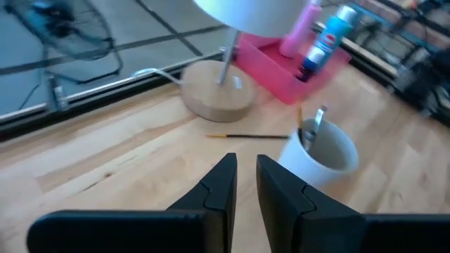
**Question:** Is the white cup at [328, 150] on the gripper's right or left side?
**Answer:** right

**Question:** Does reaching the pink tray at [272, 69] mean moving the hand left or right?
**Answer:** right

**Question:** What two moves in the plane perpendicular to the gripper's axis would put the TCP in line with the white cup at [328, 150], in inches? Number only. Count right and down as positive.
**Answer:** [5.2, 3.2]

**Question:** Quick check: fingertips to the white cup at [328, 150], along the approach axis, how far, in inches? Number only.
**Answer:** 7.4

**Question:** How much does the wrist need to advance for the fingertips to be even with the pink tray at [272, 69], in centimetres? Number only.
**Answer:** 38.8

